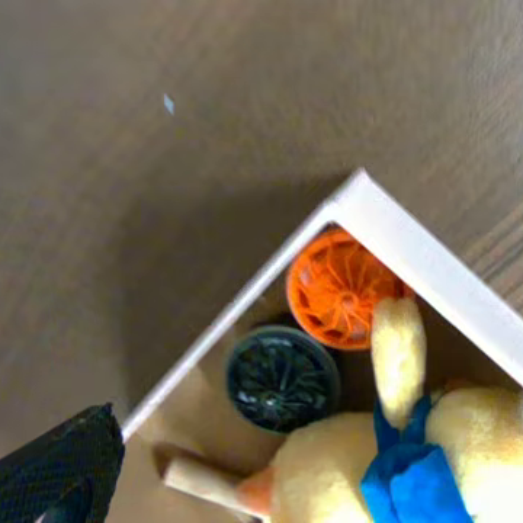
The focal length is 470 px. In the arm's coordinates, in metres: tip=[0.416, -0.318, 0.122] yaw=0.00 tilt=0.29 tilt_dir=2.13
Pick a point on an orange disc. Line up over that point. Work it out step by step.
Orange disc: at (342, 281)
Going straight down, the gripper lands at: (365, 297)
Offset right in the picture ≈ -0.010 m
Offset up in the picture ≈ 0.006 m
Picture right, in the arm's axes = (cos(yaw), sin(yaw)) = (cos(0.00), sin(0.00)) = (1.000, 0.000)
Picture up, in the arm's axes = (-sin(yaw), cos(yaw)) = (0.000, 1.000)
Move = offset right * picture right + offset up * picture up = -0.010 * (1.000, 0.000) + 0.006 * (0.000, 1.000) = (-0.010, 0.006) m
Goal = tip + move = (0.416, -0.318) + (-0.010, 0.006) = (0.406, -0.312) m
Distance to move = sqrt((-0.010)^2 + 0.006^2) = 0.012 m
Lined up already (within 0.02 m)? 0.012 < 0.02, so yes
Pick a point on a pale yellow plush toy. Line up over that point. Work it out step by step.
Pale yellow plush toy: at (302, 491)
Going straight down, the gripper lands at: (365, 297)
Offset right in the picture ≈ -0.019 m
Offset up in the picture ≈ -0.067 m
Picture right, in the arm's axes = (cos(yaw), sin(yaw)) = (cos(0.00), sin(0.00)) = (1.000, 0.000)
Picture up, in the arm's axes = (-sin(yaw), cos(yaw)) = (0.000, 1.000)
Move = offset right * picture right + offset up * picture up = -0.019 * (1.000, 0.000) + (-0.067) * (0.000, 1.000) = (-0.019, -0.067) m
Goal = tip + move = (0.416, -0.318) + (-0.019, -0.067) = (0.397, -0.385) m
Distance to move = sqrt((-0.019)^2 + (-0.067)^2) = 0.070 m
Lined up already (within 0.02 m)? 0.070 >= 0.02, so no
